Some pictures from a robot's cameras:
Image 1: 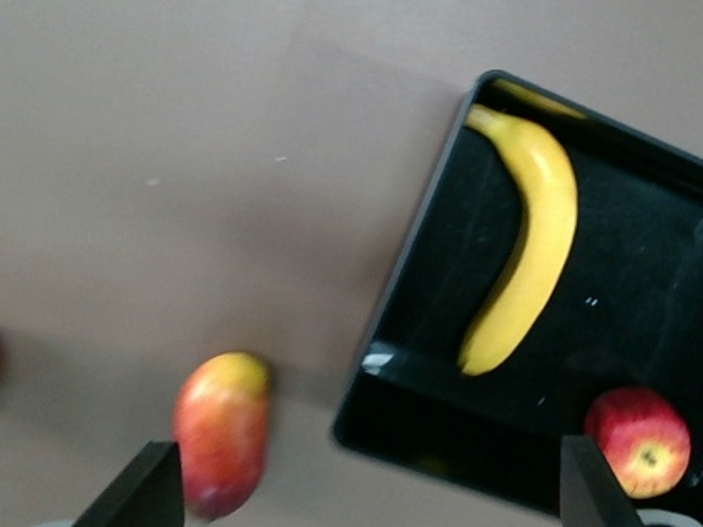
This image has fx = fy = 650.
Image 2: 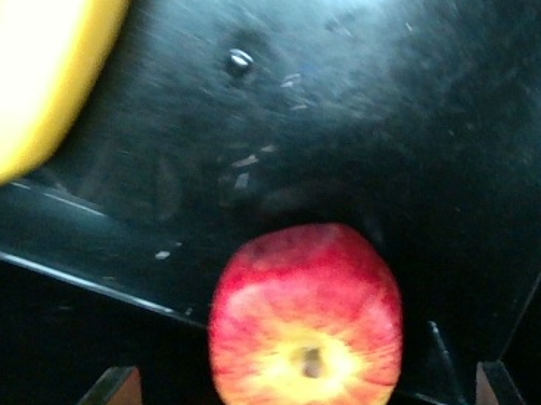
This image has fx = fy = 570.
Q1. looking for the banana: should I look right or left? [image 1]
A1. right

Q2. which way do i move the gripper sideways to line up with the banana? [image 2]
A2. left

